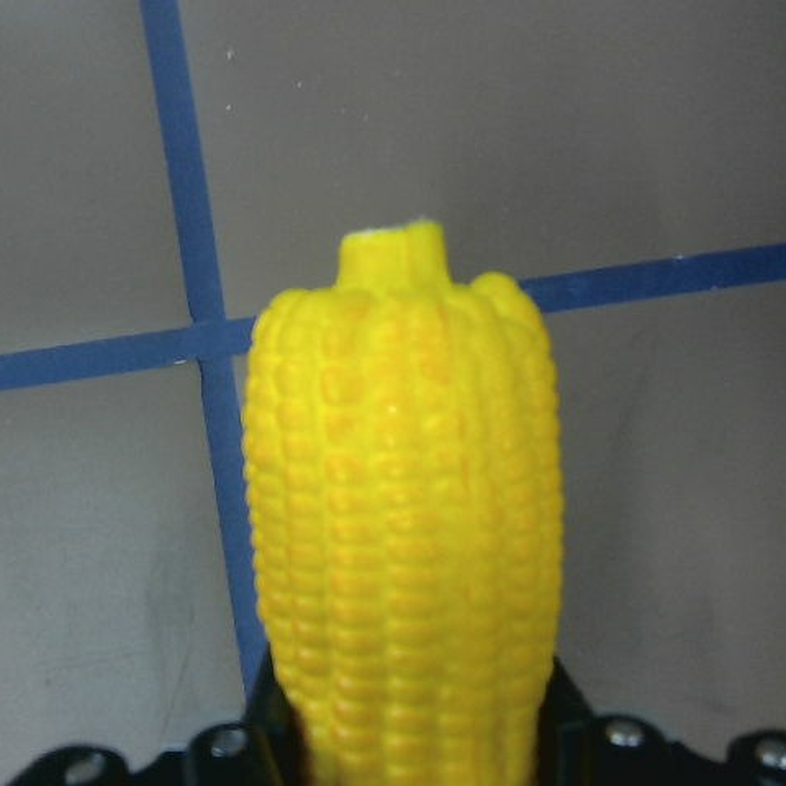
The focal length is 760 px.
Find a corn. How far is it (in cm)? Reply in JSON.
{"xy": [403, 475], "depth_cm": 11.0}
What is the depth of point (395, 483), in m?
0.11
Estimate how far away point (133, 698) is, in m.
0.22
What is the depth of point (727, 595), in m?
0.21
